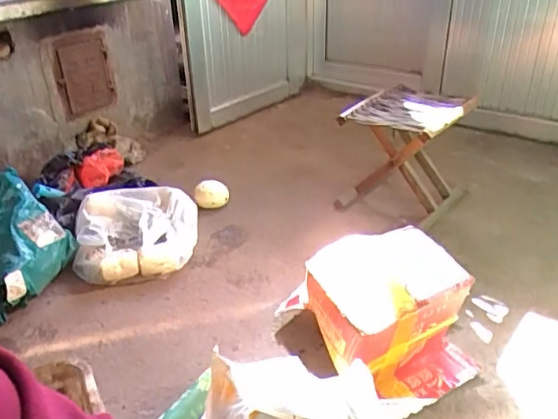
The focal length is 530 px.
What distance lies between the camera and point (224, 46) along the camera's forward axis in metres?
1.765

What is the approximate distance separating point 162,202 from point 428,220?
2.421 ft

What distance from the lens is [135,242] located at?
1.390 meters

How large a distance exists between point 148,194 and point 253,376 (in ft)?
3.009

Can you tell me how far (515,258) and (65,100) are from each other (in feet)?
4.898

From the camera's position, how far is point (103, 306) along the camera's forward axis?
3.965 ft

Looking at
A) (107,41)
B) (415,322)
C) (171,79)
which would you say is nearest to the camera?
(415,322)

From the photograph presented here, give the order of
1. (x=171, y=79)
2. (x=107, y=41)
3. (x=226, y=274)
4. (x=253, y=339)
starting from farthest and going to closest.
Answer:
(x=171, y=79)
(x=107, y=41)
(x=226, y=274)
(x=253, y=339)

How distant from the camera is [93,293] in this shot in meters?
1.250

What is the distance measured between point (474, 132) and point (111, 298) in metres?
1.486

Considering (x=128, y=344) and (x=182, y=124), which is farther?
(x=182, y=124)

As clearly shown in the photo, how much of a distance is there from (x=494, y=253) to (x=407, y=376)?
491 mm

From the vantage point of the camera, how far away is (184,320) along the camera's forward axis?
1139 millimetres

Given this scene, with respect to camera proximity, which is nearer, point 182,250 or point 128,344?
point 128,344

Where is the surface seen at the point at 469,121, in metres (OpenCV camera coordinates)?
(0.763, -0.351, 2.119)

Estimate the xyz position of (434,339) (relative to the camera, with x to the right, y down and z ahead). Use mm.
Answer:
(312, 261, 1059)

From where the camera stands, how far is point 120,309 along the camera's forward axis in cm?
118.8

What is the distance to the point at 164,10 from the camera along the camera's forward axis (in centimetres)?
202.1

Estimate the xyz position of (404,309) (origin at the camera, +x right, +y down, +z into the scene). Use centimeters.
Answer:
(20.7, 16.5, 87.1)

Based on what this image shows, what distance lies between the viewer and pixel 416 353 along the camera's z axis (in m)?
0.993

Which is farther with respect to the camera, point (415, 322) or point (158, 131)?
point (158, 131)

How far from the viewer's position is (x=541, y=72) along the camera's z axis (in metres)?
1.730

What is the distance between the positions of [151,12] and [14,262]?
1219mm
